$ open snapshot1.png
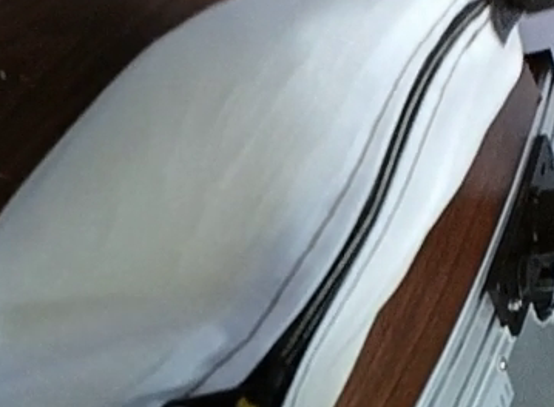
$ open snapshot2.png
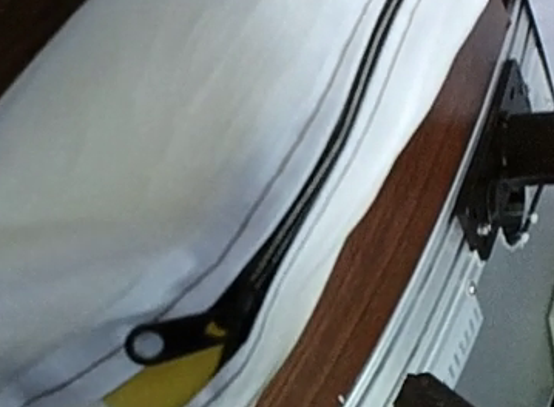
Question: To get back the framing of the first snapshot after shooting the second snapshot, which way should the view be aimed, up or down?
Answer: up

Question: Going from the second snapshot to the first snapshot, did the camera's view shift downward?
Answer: no

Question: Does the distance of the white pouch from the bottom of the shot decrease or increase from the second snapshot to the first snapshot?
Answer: decrease

